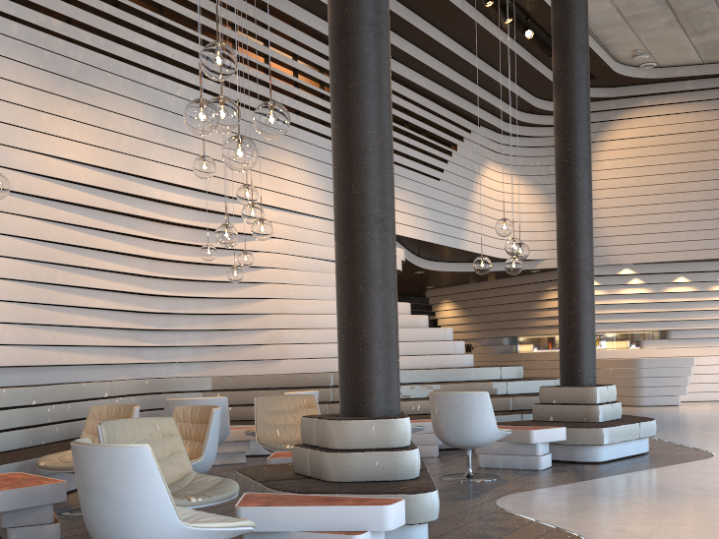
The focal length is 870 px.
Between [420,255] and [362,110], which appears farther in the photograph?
[420,255]

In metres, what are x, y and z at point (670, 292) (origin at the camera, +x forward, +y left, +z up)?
(17.13, -6.11, -0.46)

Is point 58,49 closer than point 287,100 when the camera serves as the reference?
Yes

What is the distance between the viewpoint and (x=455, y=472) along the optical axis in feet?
25.4

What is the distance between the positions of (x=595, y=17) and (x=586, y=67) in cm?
501

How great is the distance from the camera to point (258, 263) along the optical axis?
33.4ft

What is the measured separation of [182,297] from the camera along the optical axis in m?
9.82

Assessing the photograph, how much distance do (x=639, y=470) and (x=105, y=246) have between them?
5.34 meters

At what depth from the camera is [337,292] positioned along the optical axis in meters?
5.27

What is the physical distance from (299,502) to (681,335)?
1471 centimetres

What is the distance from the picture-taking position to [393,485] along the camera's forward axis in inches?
185

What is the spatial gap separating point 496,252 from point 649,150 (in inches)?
134

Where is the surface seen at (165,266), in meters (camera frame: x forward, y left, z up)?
(9.28, 2.06, 0.03)

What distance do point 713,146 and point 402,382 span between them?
9.01 meters

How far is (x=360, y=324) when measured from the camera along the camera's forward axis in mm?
5135

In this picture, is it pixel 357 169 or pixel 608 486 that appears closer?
pixel 357 169

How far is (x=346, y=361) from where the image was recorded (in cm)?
516

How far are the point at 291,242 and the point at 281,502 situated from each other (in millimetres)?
6658

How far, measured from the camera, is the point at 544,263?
17.0 metres

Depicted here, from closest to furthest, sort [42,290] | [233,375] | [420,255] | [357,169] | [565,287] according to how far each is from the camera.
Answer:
[357,169]
[42,290]
[565,287]
[233,375]
[420,255]

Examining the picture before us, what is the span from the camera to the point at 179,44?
924cm

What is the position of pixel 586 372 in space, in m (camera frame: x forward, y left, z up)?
(8.89, -2.34, -1.06)

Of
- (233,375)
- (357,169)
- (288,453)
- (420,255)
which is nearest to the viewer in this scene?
(357,169)
